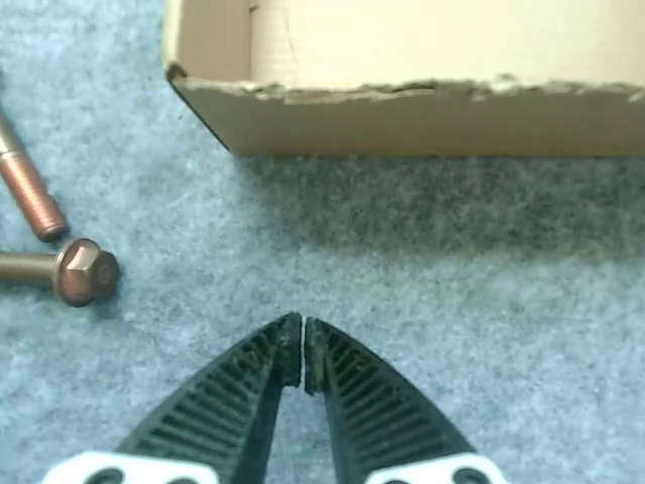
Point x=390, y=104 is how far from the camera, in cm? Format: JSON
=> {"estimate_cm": 9.8}
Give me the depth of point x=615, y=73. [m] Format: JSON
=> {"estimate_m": 0.143}
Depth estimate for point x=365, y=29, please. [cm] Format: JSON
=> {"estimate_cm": 14.8}
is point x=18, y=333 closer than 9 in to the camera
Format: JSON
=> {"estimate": true}
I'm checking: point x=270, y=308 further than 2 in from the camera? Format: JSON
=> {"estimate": true}
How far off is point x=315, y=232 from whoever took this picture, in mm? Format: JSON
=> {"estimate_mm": 140}
